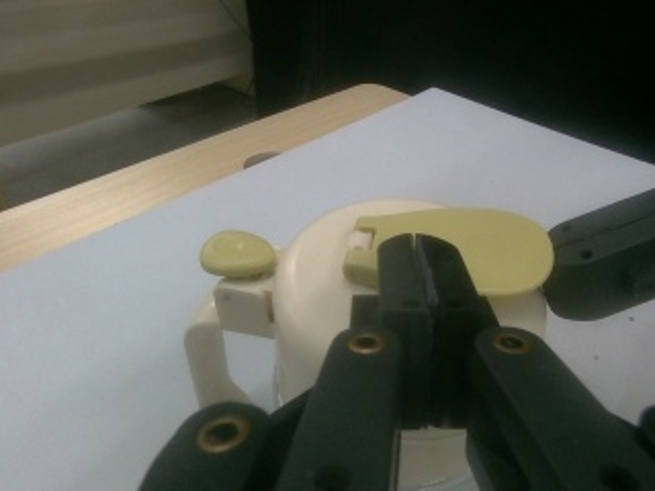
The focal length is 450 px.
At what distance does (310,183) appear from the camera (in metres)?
0.372

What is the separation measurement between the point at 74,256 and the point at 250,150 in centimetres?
20.4

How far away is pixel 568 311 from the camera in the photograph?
11.4 centimetres

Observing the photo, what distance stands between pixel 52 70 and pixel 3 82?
118 millimetres

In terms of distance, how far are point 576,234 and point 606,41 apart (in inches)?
25.10

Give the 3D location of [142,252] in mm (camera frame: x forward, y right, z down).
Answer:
(303, -120, 5)

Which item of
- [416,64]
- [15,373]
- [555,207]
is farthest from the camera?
[416,64]

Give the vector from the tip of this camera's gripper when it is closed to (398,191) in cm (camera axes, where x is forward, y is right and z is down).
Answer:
(25.4, 3.9, -5.3)

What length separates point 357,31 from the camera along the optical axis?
1177mm

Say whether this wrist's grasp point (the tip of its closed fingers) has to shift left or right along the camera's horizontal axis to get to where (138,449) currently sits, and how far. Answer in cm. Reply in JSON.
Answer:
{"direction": "left", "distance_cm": 10.4}

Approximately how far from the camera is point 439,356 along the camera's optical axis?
0.075m

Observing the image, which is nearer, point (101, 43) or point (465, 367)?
point (465, 367)

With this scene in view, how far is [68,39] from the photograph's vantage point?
1263mm

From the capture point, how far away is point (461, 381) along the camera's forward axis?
74 mm

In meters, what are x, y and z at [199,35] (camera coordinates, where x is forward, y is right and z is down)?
(1.523, -0.422, -0.700)

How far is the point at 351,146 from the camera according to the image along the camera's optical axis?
16.54 inches

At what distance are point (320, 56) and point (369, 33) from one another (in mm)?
258

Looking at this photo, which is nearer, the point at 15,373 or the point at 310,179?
the point at 15,373

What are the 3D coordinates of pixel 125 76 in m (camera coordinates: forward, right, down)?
(1.416, -0.611, -0.516)

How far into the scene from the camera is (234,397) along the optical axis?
7.82 inches

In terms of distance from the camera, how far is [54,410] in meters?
0.219

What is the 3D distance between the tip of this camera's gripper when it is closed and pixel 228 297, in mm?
56

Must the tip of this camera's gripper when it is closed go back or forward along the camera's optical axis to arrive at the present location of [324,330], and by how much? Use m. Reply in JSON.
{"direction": "back", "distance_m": 0.017}

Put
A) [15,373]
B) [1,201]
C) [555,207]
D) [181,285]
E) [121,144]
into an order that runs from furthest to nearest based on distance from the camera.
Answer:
[121,144], [1,201], [555,207], [181,285], [15,373]

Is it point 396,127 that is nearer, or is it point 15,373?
point 15,373

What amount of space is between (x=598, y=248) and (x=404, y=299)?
0.205ft

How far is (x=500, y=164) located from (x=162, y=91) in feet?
4.566
